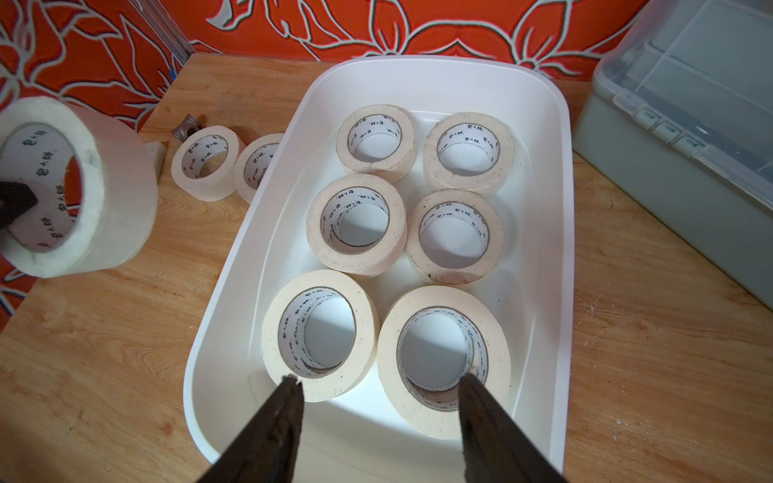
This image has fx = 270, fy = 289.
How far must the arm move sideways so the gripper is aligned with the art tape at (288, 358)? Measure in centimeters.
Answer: 9.2 to the left
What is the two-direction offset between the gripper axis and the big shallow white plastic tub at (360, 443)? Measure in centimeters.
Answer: 2.0 to the left, 22.4 down
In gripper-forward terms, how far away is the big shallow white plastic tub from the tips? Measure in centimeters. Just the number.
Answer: 10.2
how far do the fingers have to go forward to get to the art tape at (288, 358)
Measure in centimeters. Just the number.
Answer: 12.9
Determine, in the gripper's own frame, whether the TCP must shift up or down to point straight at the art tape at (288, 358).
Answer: down
